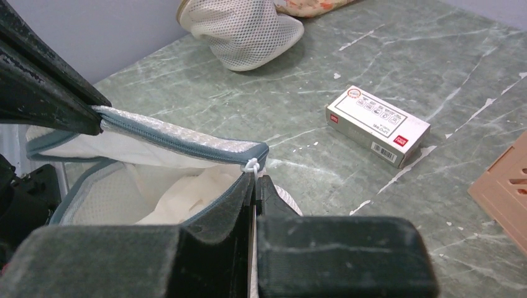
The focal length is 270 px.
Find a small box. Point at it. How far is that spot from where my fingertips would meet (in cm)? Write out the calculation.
Where the fingertips would meet: pixel (257, 181), depth ≈ 14.9 cm
Small box: pixel (388, 130), depth ≈ 31.6 cm
Forward = object depth - fingertip depth = 31.6 - 14.9 = 16.7 cm
Right of the fingertips ≈ 14.7 cm
Down from the fingertips ≈ -3.9 cm
Total distance = √(forward² + right² + down²) = √(16.7² + 14.7² + (-3.9)²) = 22.6 cm
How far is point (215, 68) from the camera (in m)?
0.496
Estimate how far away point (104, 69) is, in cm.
54.7
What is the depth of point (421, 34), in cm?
45.3
